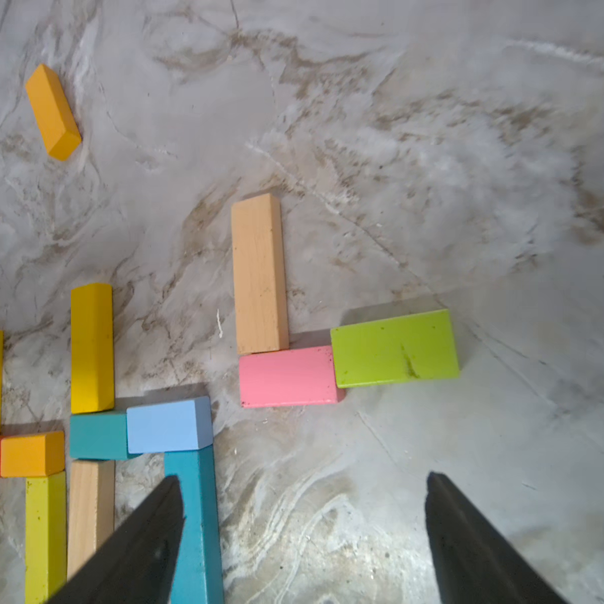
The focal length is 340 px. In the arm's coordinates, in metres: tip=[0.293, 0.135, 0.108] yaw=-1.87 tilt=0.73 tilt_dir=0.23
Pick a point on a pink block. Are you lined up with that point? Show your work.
Pink block: at (287, 376)
Where the gripper would land if lowered vertically: (381, 429)
Error right in the picture: about -0.048 m
Error up in the picture: about 0.025 m
Picture right, in the arm's axes = (cos(yaw), sin(yaw)) = (cos(-1.87), sin(-1.87)) = (-0.295, -0.956)
Picture up, in the arm's axes = (-sin(yaw), cos(yaw)) = (0.956, -0.295)
Move = error right * picture right + error up * picture up = -0.048 * (-0.295, -0.956) + 0.025 * (0.956, -0.295) = (0.038, 0.039) m
New position = tip + move = (0.293, 0.135) + (0.038, 0.039) = (0.331, 0.174) m
Length of the move = sqrt(0.038^2 + 0.039^2) = 0.054 m
Lined up (within 0.02 m)? 0.054 >= 0.02, so no
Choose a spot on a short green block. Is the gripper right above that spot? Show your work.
Short green block: at (96, 431)
Where the gripper would land if lowered vertically: (381, 429)
Error right in the picture: about -0.200 m
Error up in the picture: about -0.014 m
Picture right, in the arm's axes = (cos(yaw), sin(yaw)) = (cos(-1.87), sin(-1.87)) = (-0.295, -0.956)
Picture up, in the arm's axes = (-sin(yaw), cos(yaw)) = (0.956, -0.295)
Move = error right * picture right + error up * picture up = -0.200 * (-0.295, -0.956) + (-0.014) * (0.956, -0.295) = (0.046, 0.195) m
New position = tip + move = (0.293, 0.135) + (0.046, 0.195) = (0.339, 0.330) m
Length of the move = sqrt(0.046^2 + 0.195^2) = 0.200 m
Lined up (within 0.02 m)? 0.200 >= 0.02, so no
